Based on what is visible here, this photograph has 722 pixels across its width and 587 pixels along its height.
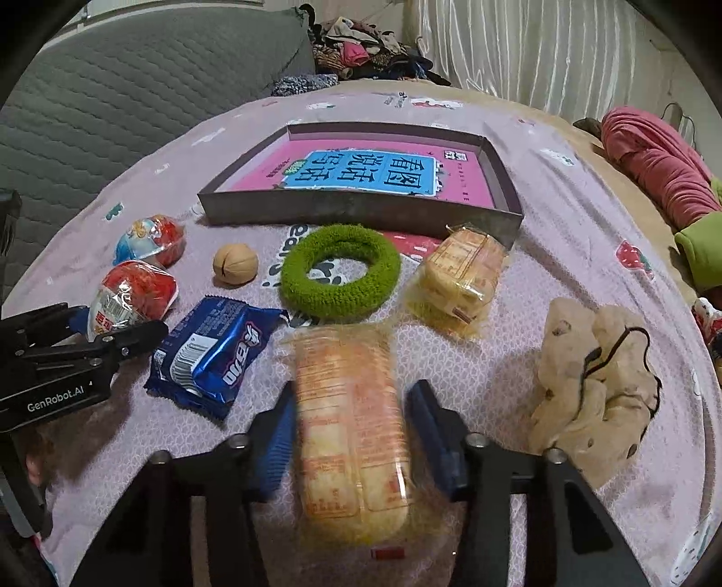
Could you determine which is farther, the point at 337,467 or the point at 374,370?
the point at 374,370

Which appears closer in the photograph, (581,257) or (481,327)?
(481,327)

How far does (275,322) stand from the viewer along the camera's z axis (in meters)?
0.147

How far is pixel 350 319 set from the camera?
0.494ft

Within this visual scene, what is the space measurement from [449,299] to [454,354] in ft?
0.092

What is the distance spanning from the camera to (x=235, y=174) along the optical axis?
28.1 centimetres

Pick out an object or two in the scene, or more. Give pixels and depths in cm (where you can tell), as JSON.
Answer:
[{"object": "egg", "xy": [135, 289], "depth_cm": 13.4}, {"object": "beige scrunchie", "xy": [591, 384], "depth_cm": 6.6}, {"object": "green fuzzy ring", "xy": [339, 302]}, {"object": "shallow grey box", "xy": [352, 209], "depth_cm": 21.4}, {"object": "blue snack packet", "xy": [211, 352], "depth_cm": 11.3}]

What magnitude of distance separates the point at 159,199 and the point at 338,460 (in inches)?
15.80

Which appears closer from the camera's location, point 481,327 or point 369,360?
point 369,360

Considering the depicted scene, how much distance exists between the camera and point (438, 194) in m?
0.248

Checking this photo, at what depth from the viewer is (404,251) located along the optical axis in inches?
7.86

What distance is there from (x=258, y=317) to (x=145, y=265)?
10.5cm

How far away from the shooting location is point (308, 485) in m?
0.082

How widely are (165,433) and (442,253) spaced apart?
181 millimetres

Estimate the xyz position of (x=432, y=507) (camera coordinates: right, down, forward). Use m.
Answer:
(0.030, 0.077, 0.088)

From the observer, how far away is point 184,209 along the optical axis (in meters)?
0.264

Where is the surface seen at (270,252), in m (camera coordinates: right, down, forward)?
(-0.071, -0.050, 0.212)

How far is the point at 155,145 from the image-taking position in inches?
20.07
